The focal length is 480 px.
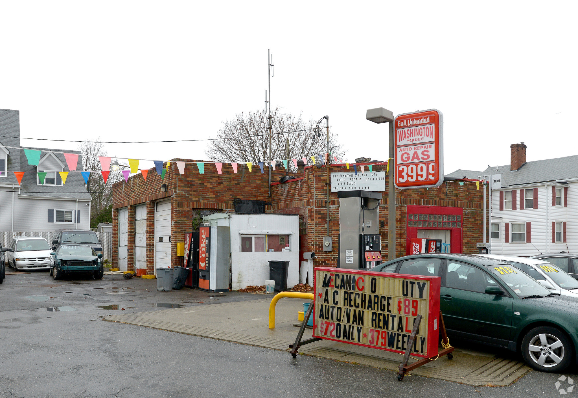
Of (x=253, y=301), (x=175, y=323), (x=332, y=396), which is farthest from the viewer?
(x=253, y=301)

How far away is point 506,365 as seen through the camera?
21.9ft

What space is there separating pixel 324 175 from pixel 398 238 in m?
3.53

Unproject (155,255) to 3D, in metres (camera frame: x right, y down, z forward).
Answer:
(-5.51, 2.31, 19.95)

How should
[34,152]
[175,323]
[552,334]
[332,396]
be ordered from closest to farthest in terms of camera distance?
[332,396] → [552,334] → [175,323] → [34,152]

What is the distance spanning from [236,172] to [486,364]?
12.8 meters

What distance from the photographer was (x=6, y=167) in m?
33.2

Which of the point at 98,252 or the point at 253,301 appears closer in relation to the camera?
the point at 253,301

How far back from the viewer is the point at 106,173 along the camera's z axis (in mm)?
16000

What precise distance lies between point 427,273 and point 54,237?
22.4 meters

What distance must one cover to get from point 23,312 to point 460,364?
9377 mm

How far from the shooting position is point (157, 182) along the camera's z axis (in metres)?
19.2

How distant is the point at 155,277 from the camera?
791 inches

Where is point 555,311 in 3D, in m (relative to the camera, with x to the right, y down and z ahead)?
(3.49, 1.48, 6.32)

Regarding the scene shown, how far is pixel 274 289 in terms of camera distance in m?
15.3

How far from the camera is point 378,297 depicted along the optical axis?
6602 millimetres

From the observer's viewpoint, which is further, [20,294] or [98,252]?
[98,252]

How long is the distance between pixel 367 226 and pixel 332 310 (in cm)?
375

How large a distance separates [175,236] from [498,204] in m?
32.1

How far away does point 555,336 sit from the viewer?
20.6 feet

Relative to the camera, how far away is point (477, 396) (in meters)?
5.38

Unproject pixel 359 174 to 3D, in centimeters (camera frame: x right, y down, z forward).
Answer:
(242, -85, 1658)

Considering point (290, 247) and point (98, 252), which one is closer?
point (290, 247)
